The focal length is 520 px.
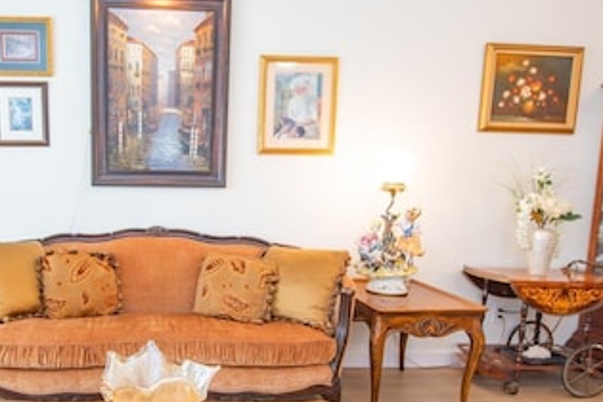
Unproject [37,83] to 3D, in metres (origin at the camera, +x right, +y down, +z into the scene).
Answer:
(-1.60, -0.71, 2.93)

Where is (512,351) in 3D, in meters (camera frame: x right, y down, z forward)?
(1.32, 0.99, 3.62)

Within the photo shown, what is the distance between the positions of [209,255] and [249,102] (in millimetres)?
1001

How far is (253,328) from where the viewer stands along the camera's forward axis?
2.60 meters

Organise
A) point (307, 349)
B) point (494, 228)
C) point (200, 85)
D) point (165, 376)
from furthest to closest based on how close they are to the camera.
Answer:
point (494, 228)
point (200, 85)
point (307, 349)
point (165, 376)

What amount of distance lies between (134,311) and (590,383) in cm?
286

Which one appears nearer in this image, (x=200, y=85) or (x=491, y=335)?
(x=200, y=85)

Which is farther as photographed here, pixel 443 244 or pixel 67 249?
pixel 443 244

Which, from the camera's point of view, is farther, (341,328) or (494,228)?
(494,228)

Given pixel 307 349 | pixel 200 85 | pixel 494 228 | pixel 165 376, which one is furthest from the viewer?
pixel 494 228

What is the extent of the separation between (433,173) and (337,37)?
3.51 feet

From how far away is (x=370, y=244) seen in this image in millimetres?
3130

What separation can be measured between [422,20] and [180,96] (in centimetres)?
157

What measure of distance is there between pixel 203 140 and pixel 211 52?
0.52 metres

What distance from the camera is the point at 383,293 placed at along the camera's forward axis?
3.02 m

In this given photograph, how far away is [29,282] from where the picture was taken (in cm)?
248

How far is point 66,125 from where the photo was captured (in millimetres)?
2989

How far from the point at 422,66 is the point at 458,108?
0.36 m

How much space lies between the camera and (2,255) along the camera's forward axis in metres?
2.46

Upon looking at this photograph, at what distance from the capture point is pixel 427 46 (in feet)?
11.5

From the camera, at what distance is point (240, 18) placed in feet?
10.5

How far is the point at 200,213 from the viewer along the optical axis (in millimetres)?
3236

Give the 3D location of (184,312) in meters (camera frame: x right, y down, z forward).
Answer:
(-0.67, 0.63, 2.81)
